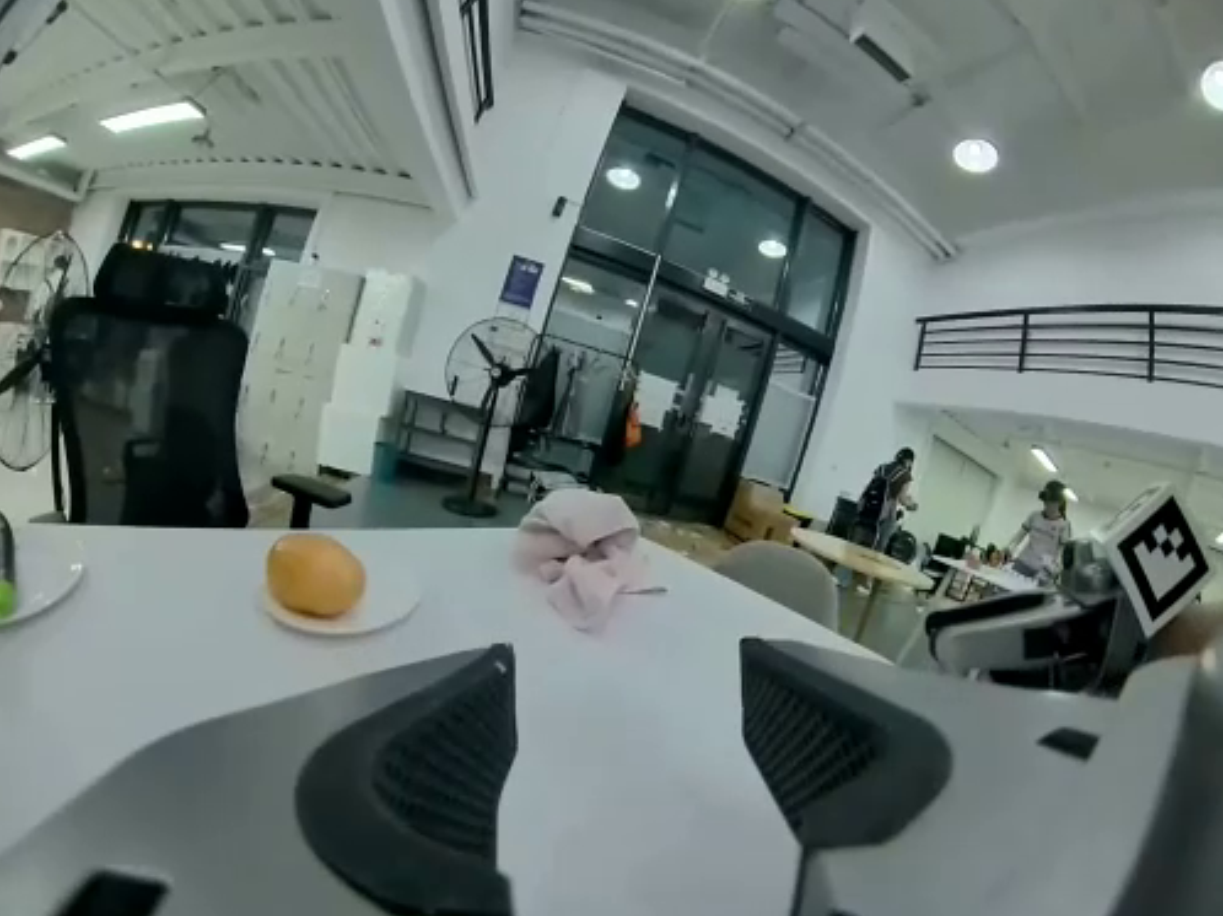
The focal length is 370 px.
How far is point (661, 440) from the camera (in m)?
3.975
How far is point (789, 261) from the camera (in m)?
4.028
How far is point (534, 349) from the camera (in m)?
3.152
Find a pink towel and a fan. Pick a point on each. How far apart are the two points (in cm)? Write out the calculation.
Pink towel: pixel (573, 539), depth ≈ 44.6 cm
Fan: pixel (487, 354), depth ≈ 243.2 cm
Gap across the image ≈ 127.1 cm
Depth gap = 243.2 - 44.6 = 198.6 cm
Straight-line distance = √(gap across the image² + depth gap²) = √(127.1² + 198.6²) = 235.8 cm
